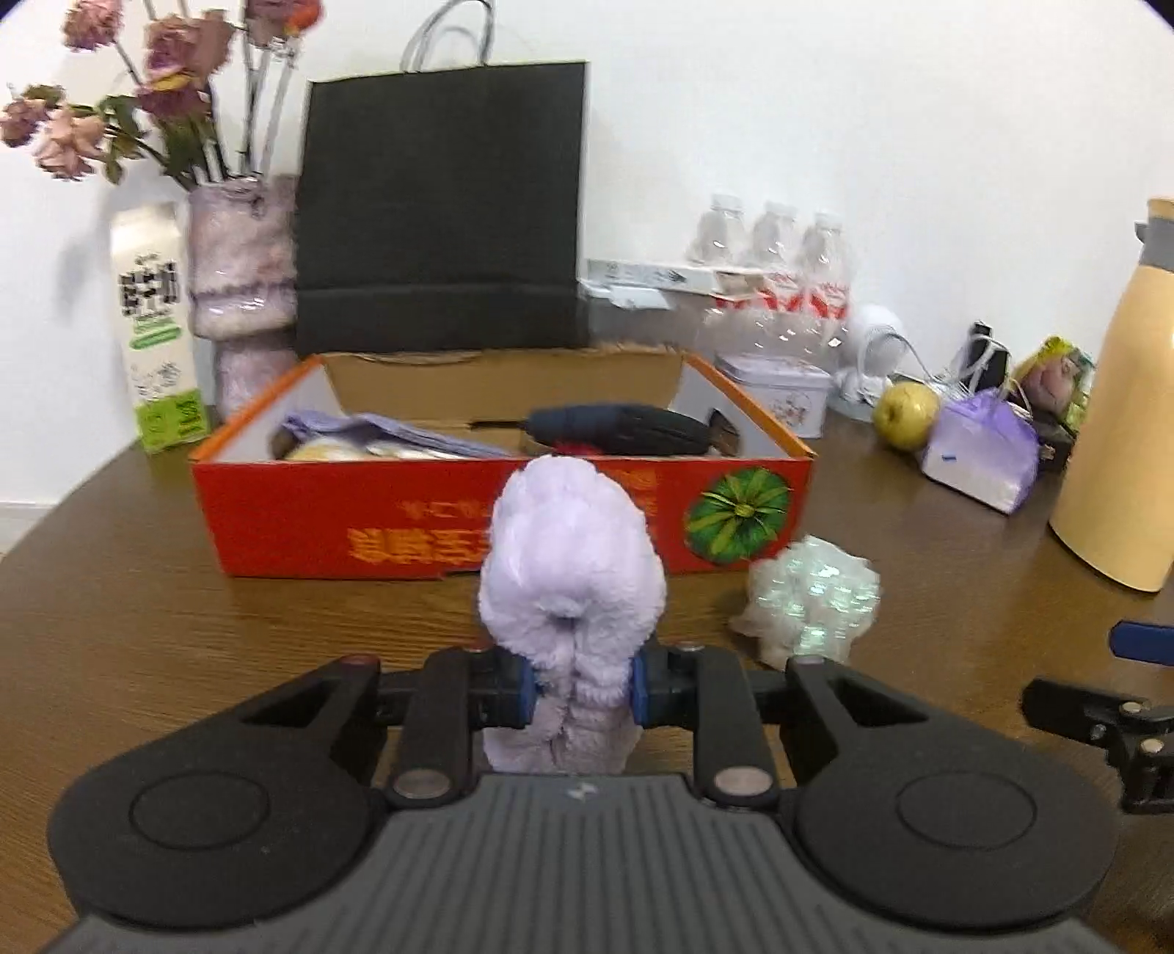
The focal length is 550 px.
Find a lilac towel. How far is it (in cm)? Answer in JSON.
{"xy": [572, 574], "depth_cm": 10.0}
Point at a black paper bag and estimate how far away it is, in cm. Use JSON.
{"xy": [438, 187], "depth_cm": 39.6}
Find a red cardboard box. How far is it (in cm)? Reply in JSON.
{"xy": [279, 518], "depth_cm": 24.6}
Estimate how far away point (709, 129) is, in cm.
48.4
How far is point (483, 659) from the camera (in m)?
0.102
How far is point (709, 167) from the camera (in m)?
0.504
